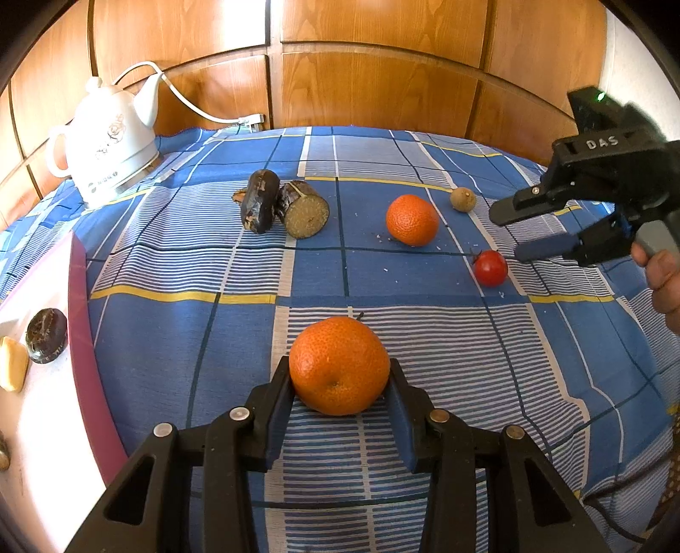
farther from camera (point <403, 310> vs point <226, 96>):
Point <226, 96>
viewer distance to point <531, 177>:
30cm
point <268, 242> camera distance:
18cm
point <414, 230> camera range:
17cm
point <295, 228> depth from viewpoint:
18cm
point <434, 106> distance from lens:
37cm
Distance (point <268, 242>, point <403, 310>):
10cm
